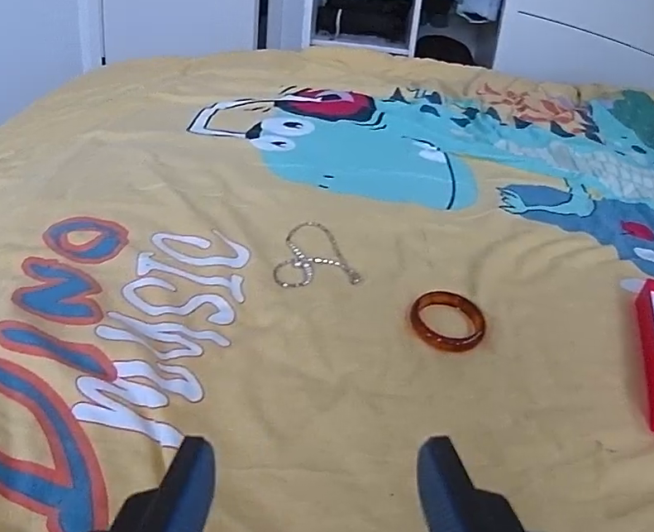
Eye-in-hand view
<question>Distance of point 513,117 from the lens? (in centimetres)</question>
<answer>103.6 centimetres</answer>
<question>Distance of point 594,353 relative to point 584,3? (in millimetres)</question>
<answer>1560 millimetres</answer>
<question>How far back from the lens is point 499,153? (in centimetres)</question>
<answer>84.1 centimetres</answer>
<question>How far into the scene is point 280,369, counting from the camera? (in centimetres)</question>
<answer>41.4 centimetres</answer>
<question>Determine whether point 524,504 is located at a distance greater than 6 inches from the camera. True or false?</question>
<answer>True</answer>
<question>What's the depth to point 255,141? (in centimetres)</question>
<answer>78.6 centimetres</answer>
